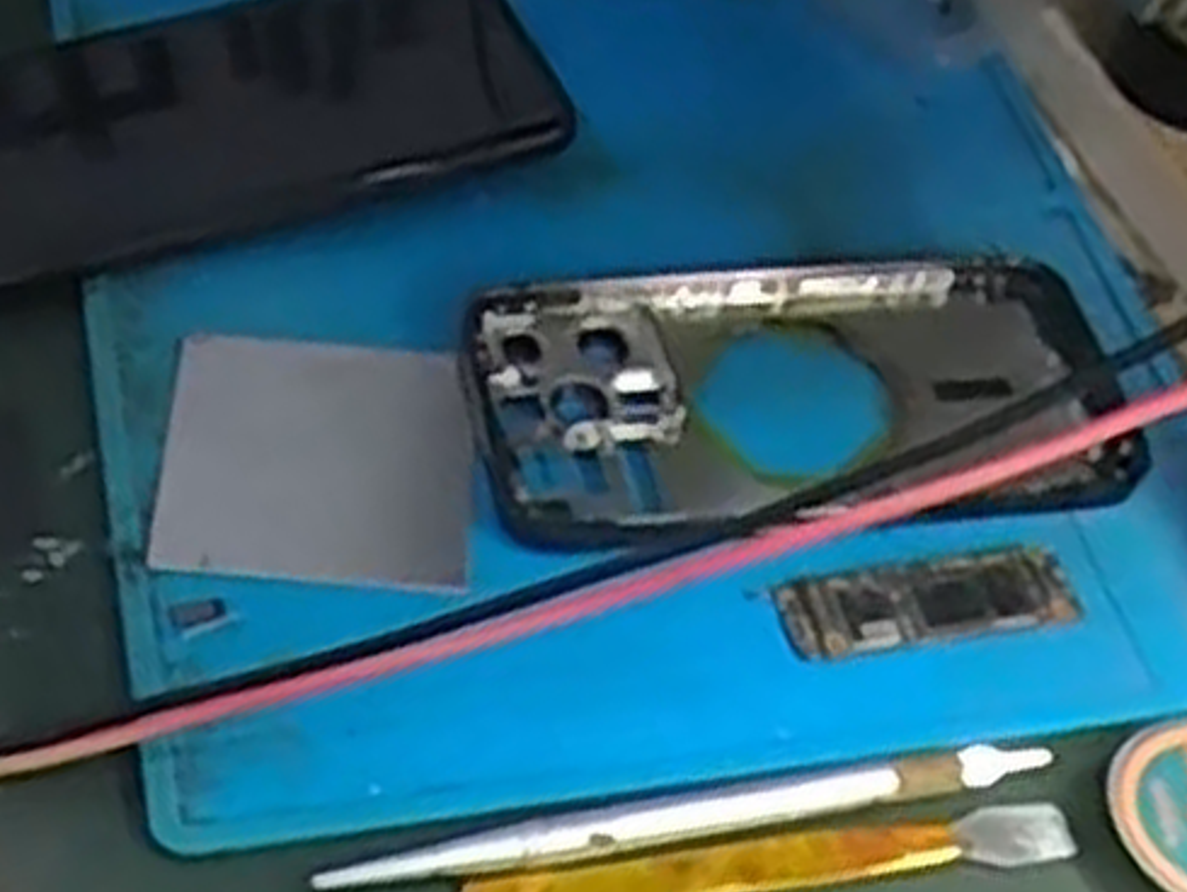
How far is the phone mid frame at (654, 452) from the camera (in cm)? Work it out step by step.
Opposite edges: (483, 440), (1117, 380)
True size ≈ 14.4 cm
Apparent size = √((1117 - 483)² + (440 - 380)²) = 637 px
Focal length ≈ 1870 px
Distance = focal length · true size / apparent size = 1870 · 14.4 / 637 = 42.3 cm
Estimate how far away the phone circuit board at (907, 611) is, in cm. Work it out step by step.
Opposite edges: (780, 627), (1067, 580)
True size ≈ 6.1 cm
Apparent size = √((1067 - 780)² + (627 - 580)²) = 291 px
Distance = focal length · true size / apparent size = 1870 · 6.1 / 291 = 39.2 cm
